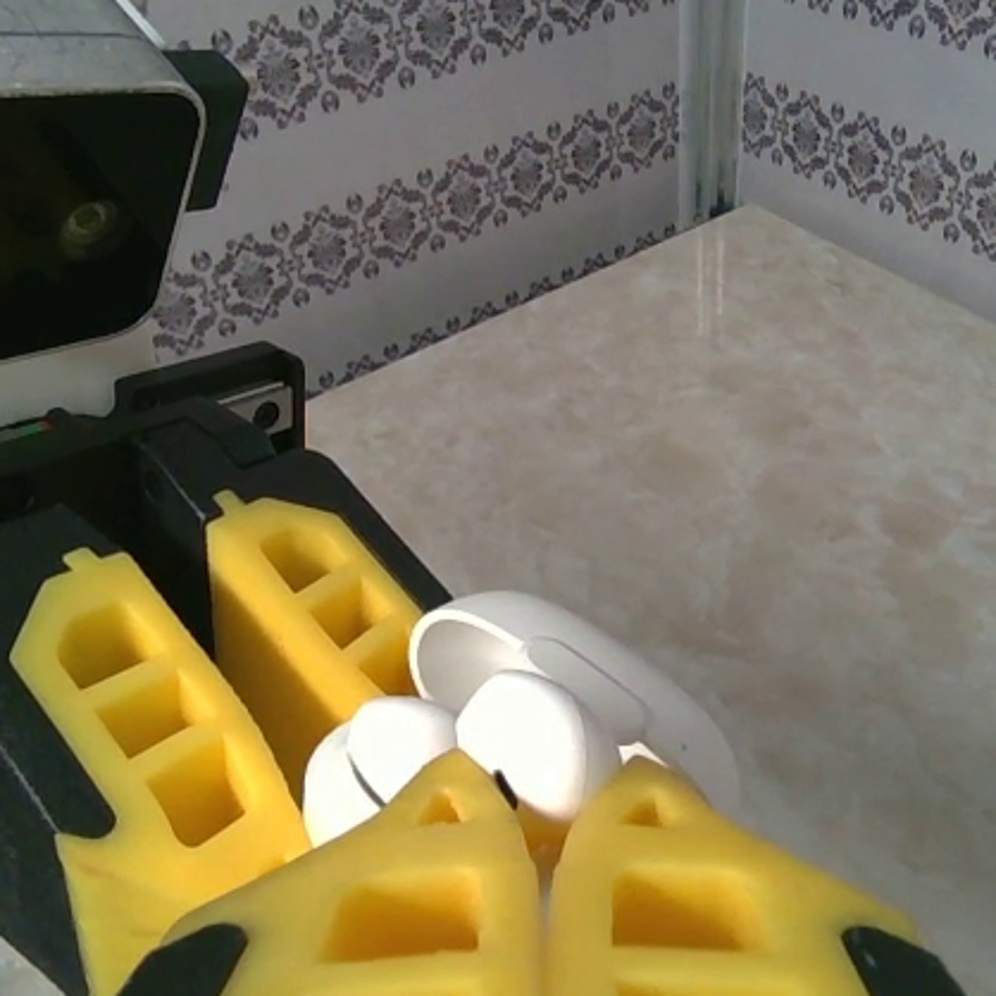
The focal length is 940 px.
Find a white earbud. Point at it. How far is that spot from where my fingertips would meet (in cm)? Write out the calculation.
Where the fingertips would meet: at (550, 824), depth ~ 9.3 cm
White earbud: at (525, 727), depth ~ 8.3 cm
Forward = object depth - fingertip depth = 8.3 - 9.3 = -1.0 cm
Right of the fingertips ~ -0.2 cm
Down from the fingertips ~ -1.2 cm
Straight-line distance = sqrt(forward**2 + right**2 + down**2) = sqrt((-1.0)**2 + (-0.2)**2 + (-1.2)**2) = 1.6 cm
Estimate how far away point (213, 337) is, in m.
0.69
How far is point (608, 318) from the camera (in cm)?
72.8
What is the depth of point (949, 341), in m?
0.66
